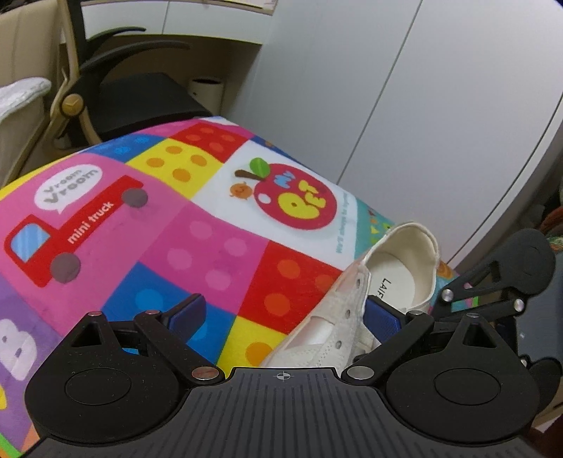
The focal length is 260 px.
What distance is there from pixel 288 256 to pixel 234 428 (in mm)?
231

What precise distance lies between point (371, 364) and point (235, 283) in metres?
0.181

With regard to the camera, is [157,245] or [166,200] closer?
[157,245]

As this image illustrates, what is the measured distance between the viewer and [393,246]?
22.5cm

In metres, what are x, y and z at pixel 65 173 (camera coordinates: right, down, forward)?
(-0.247, -0.066, 0.219)

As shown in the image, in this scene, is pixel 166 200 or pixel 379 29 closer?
pixel 166 200

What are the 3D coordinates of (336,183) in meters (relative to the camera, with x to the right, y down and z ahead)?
(0.160, -0.144, 0.760)

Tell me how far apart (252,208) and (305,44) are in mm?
764

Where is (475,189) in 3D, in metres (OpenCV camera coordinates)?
(0.375, -0.082, 0.407)

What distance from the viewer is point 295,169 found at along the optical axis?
392 millimetres

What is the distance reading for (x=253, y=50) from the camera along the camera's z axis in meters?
1.041

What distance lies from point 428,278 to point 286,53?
96.8 cm

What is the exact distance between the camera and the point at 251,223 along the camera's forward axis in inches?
11.37

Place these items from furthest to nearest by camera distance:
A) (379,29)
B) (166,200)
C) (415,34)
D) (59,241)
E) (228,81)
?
(228,81), (379,29), (415,34), (166,200), (59,241)

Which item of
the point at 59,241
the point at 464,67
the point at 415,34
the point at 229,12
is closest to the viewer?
the point at 59,241

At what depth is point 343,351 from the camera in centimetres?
13.4

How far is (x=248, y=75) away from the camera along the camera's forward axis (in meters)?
1.122

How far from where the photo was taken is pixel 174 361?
65mm

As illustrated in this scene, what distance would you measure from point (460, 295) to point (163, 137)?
39.1 cm

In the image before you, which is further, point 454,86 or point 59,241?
point 454,86

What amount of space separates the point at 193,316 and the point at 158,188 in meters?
0.189

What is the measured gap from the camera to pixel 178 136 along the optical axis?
1.149ft

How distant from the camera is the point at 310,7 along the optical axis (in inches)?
26.48
